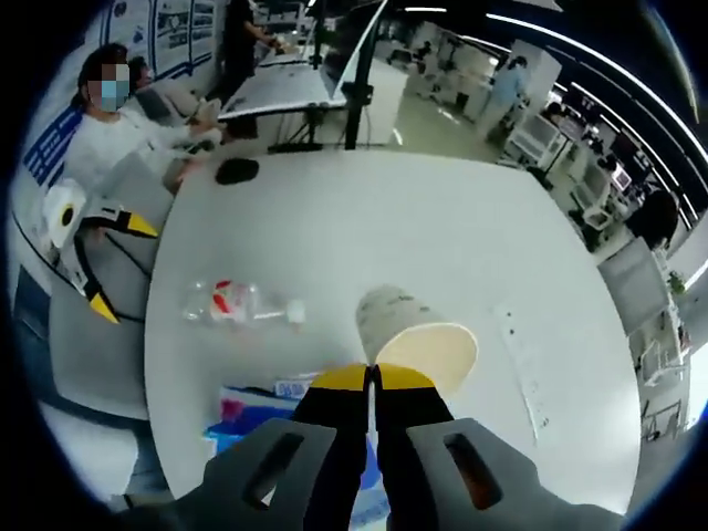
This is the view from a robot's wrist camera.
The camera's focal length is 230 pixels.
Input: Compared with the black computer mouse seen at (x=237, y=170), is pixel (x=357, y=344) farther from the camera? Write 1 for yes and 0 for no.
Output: 0
